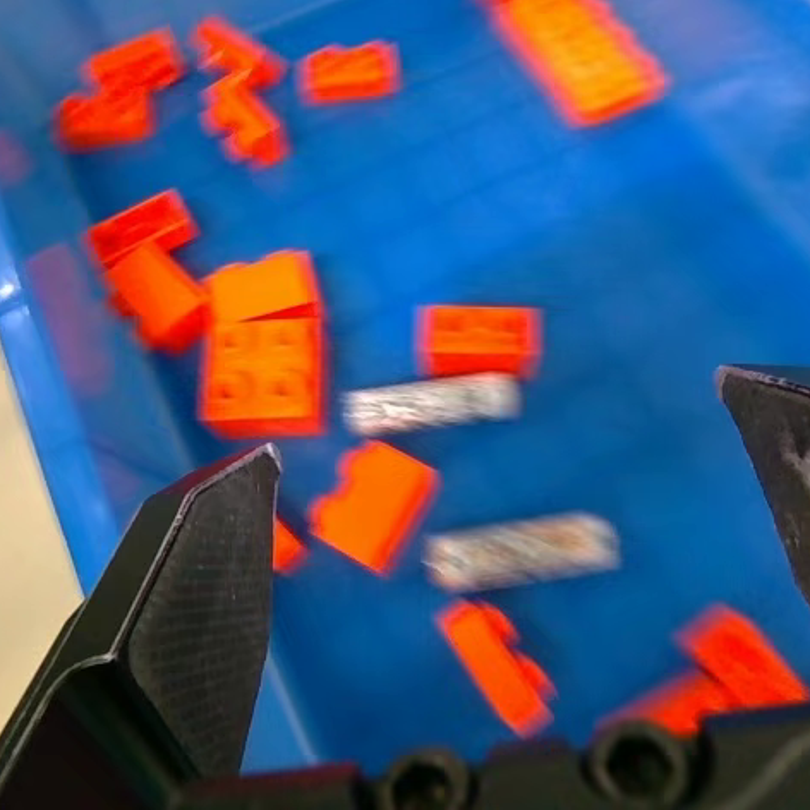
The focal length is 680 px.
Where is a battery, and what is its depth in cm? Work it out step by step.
Location: (565, 544)
Endpoints: (427, 567), (617, 537)
Apparent span = sqrt((617 - 427)**2 + (567 - 537)**2) = 192 px
Real span ~ 5.3 cm
Distance from the camera = focal length * real span / apparent span = 680 * 5.3 / 192 = 18.8 cm
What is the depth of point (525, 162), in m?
0.23
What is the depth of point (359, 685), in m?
0.17
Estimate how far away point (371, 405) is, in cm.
19.1
